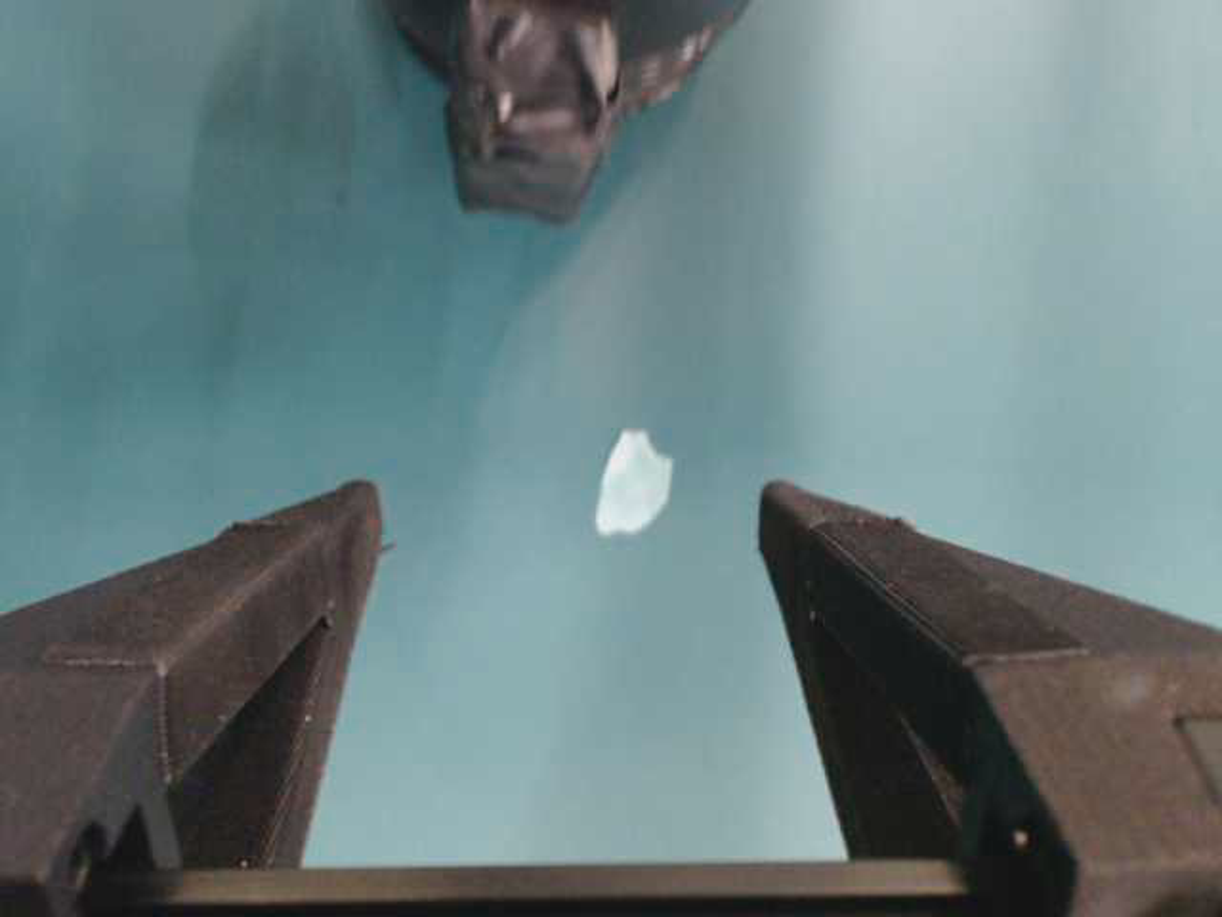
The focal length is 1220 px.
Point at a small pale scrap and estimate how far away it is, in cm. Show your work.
Position in the image: (631, 484)
Endpoints: (628, 535), (644, 431)
Size in the image = √((644 − 628)² + (535 − 431)²) = 105 px
Physical size ≈ 1.8 cm
Distance from the camera = focal length × physical size ÷ size in the image = 1220 × 1.8 ÷ 105 = 20.9 cm
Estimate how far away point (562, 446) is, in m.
0.21
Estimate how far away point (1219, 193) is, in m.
0.22
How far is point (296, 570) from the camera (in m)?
0.12
